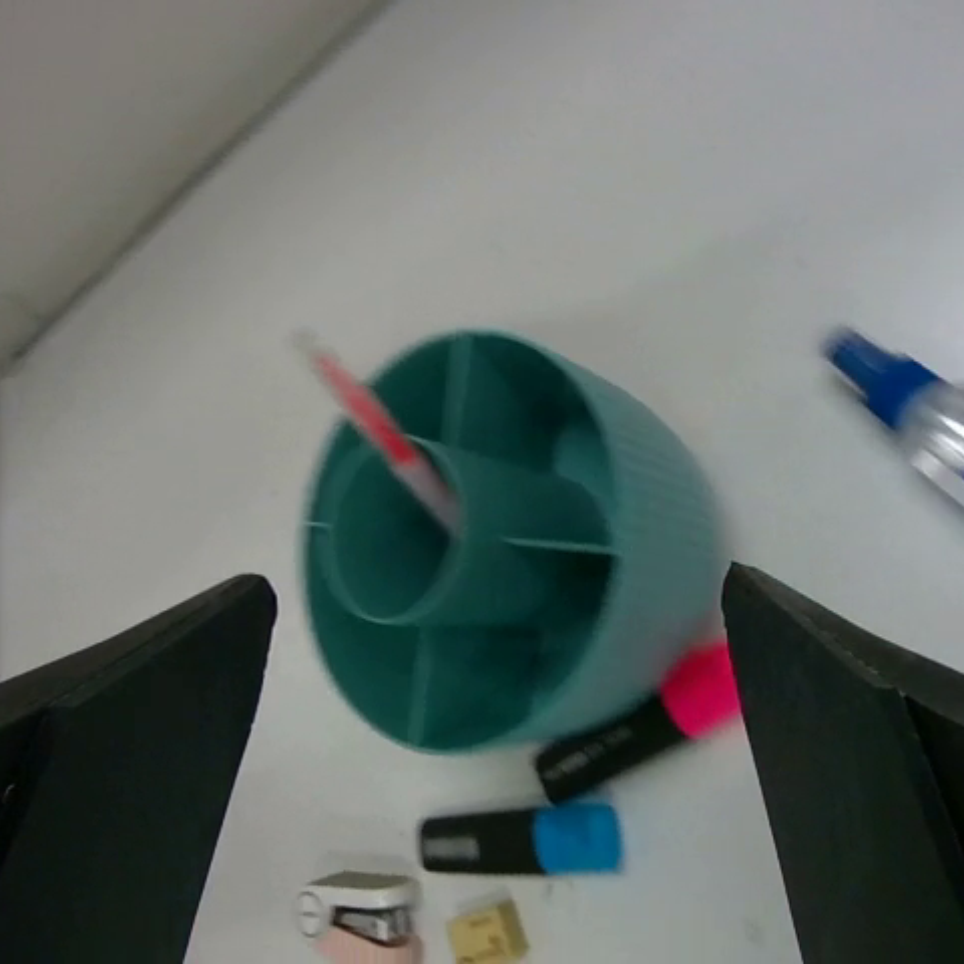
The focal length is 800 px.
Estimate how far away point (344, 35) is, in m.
0.526
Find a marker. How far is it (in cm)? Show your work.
Location: (575, 838)
Endpoints: (519, 810), (522, 874)
Size in the image = √((522 - 519)² + (874 - 810)²) = 64 px
Actual size ≈ 2.6 cm
Depth = focal length · actual size / size in the image = 800 · 2.6 / 64 = 32.5 cm
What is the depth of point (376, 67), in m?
0.497
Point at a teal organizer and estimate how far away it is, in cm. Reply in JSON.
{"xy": [517, 631], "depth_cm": 30.3}
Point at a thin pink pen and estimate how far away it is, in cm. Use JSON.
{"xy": [356, 400], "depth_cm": 23.9}
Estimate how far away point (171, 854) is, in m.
0.107
